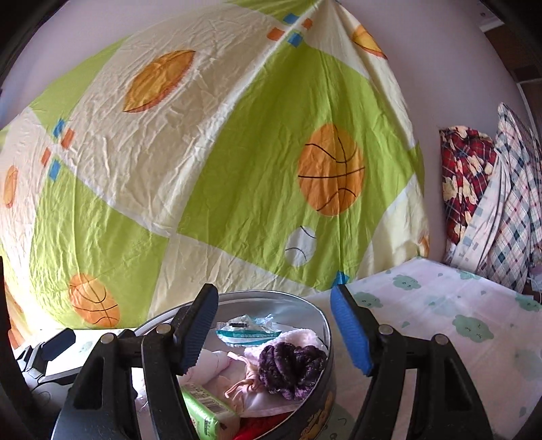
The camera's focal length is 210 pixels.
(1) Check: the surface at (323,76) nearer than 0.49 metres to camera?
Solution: yep
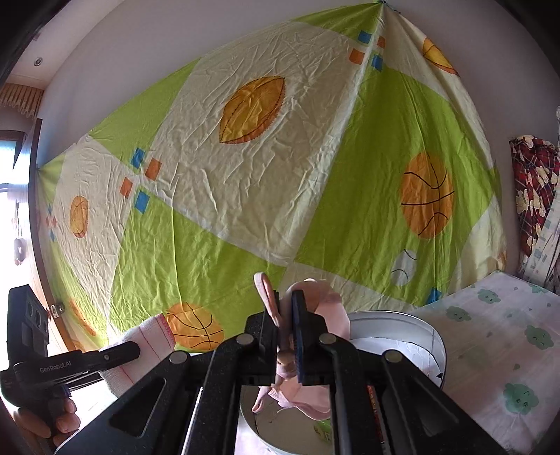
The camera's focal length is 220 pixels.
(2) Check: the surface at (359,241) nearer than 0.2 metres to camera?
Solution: nope
